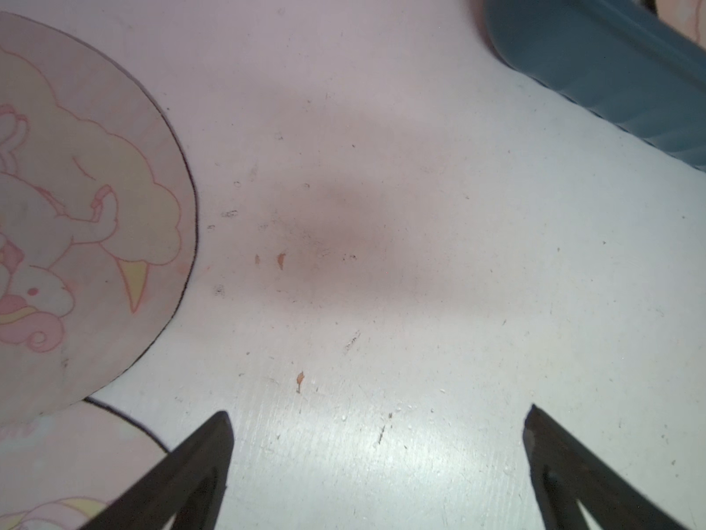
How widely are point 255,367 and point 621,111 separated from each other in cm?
25.3

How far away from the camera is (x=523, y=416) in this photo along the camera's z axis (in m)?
0.18

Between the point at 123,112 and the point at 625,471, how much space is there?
36.5cm

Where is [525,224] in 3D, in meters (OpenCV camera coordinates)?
(0.111, -0.025, 0.181)

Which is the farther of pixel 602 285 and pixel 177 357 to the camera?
pixel 602 285

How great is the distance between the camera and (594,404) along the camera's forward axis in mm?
187

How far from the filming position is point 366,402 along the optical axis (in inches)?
6.75

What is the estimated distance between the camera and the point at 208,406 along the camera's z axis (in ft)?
0.53

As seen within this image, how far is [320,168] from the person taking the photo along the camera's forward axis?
0.548ft

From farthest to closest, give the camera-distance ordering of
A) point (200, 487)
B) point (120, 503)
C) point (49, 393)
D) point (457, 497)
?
point (457, 497) → point (49, 393) → point (200, 487) → point (120, 503)

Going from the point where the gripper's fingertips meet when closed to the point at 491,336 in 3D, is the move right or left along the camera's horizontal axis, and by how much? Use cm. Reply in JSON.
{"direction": "right", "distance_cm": 7.9}

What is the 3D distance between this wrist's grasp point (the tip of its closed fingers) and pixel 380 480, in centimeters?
10.2

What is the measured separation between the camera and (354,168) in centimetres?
16.9

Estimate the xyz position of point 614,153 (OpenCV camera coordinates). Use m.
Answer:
(0.180, -0.072, 0.188)

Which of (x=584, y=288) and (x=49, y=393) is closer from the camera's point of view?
(x=49, y=393)

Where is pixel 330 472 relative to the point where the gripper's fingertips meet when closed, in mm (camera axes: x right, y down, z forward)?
(-19, 60, 73)

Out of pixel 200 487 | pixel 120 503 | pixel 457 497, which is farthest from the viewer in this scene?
pixel 457 497

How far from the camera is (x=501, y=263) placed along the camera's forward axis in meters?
0.18

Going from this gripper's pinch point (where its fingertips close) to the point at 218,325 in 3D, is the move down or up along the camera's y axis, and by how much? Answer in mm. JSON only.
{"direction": "up", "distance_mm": 19}

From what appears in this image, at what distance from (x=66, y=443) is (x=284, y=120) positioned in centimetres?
18.6

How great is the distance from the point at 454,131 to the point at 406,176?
0.04m

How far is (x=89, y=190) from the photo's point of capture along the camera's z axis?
0.16m

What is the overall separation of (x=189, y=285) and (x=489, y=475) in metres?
0.20

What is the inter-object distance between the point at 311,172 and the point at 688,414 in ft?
0.99

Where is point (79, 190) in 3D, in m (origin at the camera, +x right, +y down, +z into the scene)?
(-0.134, -0.035, 0.155)

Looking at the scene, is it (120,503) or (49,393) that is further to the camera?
(49,393)

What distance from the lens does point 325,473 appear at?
16.9 centimetres
